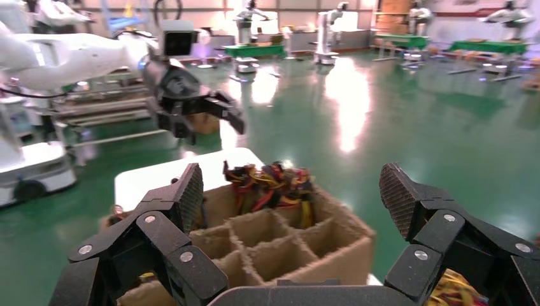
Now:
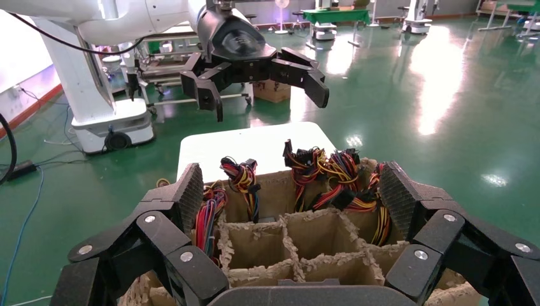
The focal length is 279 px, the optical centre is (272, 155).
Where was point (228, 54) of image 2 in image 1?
[174, 95]
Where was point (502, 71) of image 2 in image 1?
[395, 93]
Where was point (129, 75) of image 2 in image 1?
[43, 117]
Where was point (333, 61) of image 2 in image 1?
[258, 91]
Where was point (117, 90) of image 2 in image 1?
[23, 135]
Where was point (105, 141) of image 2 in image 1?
[13, 192]
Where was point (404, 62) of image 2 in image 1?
[319, 90]
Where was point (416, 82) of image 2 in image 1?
[332, 106]
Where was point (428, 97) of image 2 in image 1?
[343, 118]
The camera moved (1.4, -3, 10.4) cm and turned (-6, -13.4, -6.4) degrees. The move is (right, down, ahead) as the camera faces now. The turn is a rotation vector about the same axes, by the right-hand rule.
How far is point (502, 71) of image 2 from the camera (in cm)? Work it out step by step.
Same point in image 1: (395, 93)
Lens distortion: small
Corrected for the turn = (395, 93) rotated by (6, 13.4, 6.4) degrees = (499, 70)
Shift in x = 499 - 502 = -3 px, too small to triangulate
Depth by eye ≈ 408.4 cm
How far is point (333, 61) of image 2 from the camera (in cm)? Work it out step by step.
Same point in image 1: (258, 91)
Lens distortion: small
Corrected for the turn = (258, 91) rotated by (6, 13.4, 6.4) degrees = (334, 60)
Shift in x = 334 - 333 = 1 px, too small to triangulate
Depth by eye ≈ 469.4 cm
